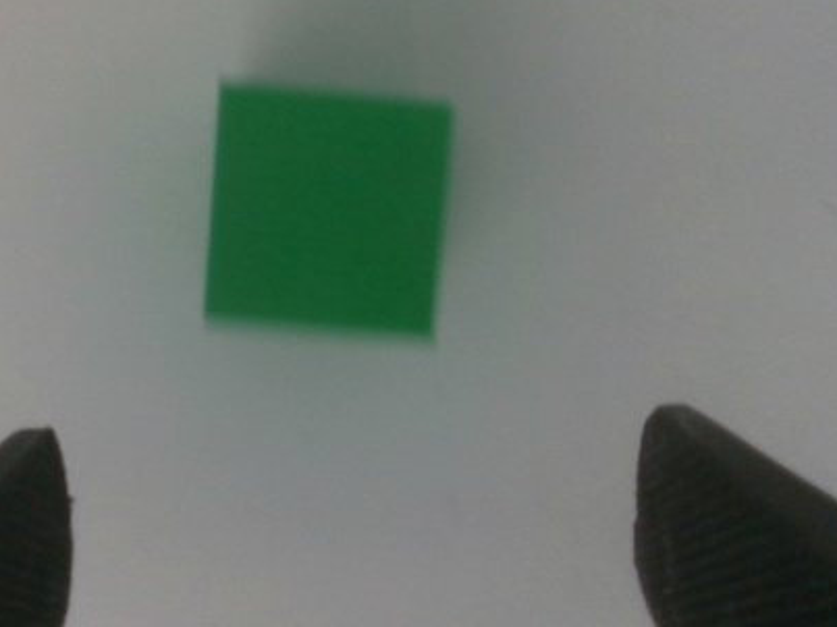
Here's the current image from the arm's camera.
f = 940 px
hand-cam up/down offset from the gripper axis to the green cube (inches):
up by 0.5
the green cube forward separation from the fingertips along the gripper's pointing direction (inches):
3.2
